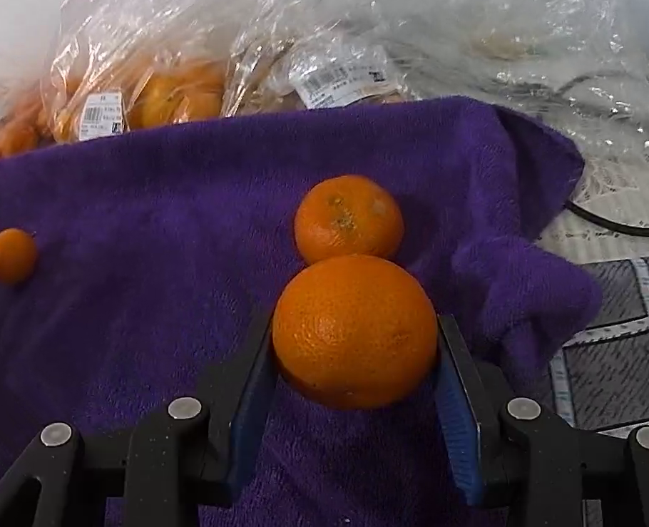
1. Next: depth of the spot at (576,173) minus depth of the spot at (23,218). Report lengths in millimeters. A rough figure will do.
-68
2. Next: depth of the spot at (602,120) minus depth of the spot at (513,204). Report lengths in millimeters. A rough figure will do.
55
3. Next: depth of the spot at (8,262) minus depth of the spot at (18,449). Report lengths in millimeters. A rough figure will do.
51
